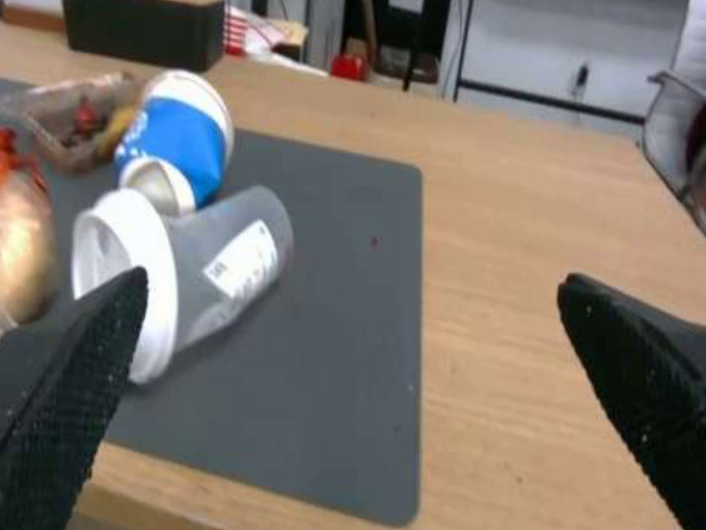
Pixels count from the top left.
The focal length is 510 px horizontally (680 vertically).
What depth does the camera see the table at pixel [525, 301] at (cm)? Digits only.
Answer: 42.2
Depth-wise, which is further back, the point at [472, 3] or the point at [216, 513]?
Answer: point at [472, 3]
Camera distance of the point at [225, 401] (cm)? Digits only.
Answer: 30.0
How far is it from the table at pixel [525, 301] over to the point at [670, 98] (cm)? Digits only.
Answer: 172.8
